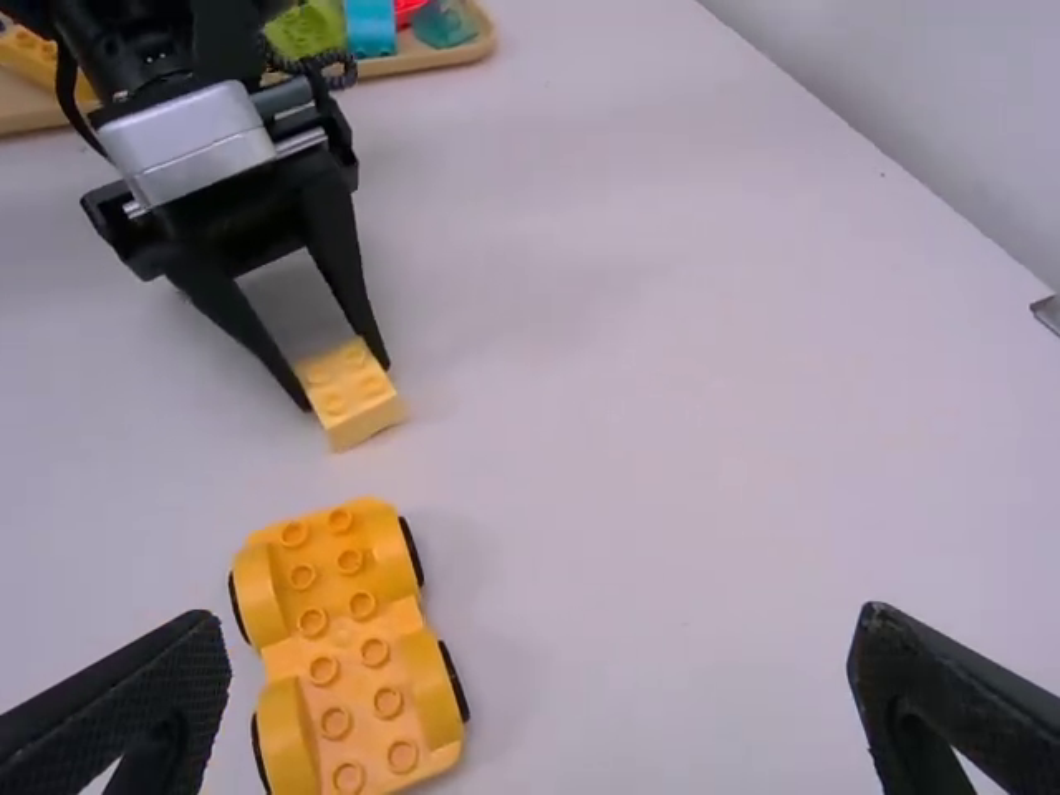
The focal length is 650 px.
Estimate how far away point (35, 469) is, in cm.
25.5
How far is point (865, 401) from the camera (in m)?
0.311
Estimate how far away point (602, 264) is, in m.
0.350
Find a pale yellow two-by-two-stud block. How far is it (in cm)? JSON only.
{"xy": [355, 398], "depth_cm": 26.2}
